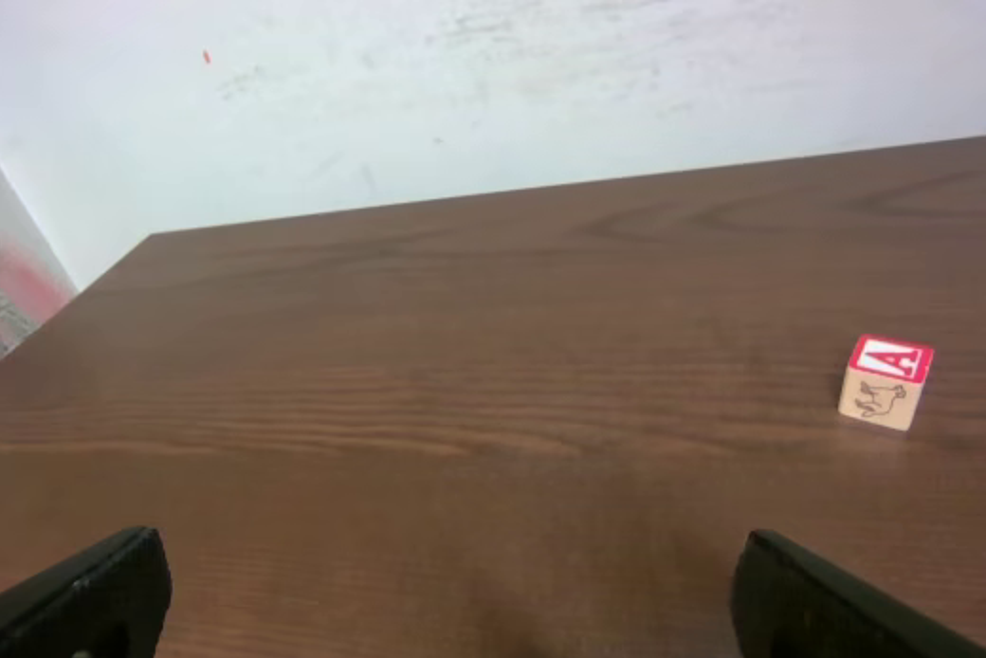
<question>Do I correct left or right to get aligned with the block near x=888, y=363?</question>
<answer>Right.</answer>
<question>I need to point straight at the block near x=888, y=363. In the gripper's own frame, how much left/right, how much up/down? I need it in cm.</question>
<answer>20.8 cm to the right; 6.2 cm down.</answer>
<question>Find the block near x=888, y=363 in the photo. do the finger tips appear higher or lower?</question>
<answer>Lower.</answer>
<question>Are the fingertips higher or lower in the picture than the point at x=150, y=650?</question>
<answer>Higher.</answer>
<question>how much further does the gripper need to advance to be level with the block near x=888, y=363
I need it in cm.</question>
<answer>Roughly 18.2 cm.</answer>
